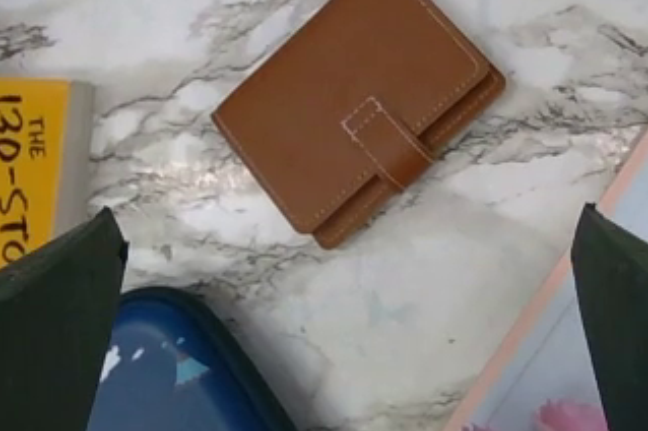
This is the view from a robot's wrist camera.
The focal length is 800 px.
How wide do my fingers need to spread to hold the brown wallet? About 10.3 cm, judging by the image.
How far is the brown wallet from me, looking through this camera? About 32.9 cm.
